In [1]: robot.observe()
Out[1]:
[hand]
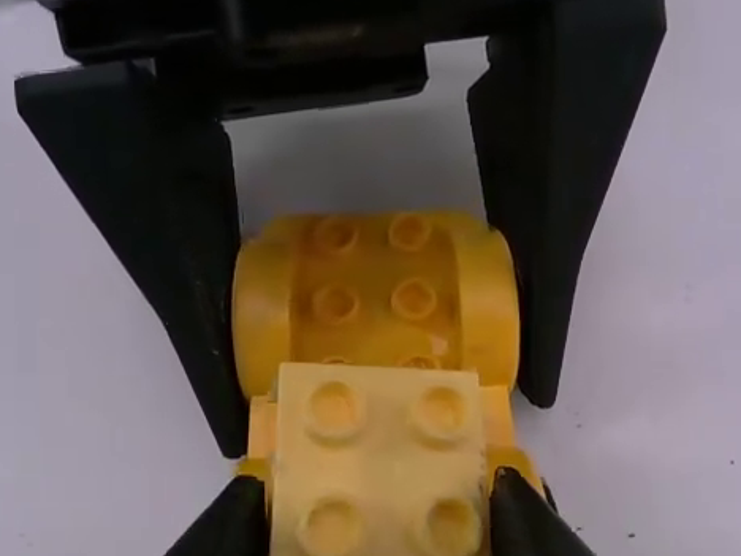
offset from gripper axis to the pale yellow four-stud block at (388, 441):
Right by 0.1in and up by 0.4in.
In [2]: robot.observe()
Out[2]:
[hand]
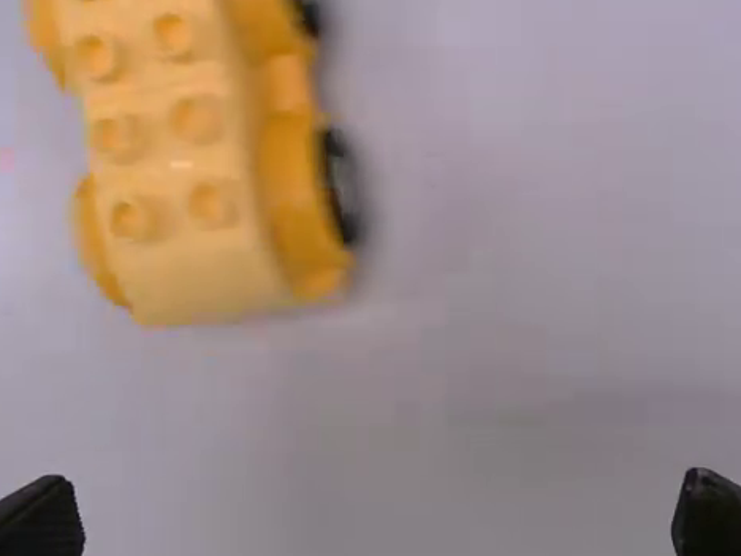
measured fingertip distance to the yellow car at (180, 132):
3.0in.
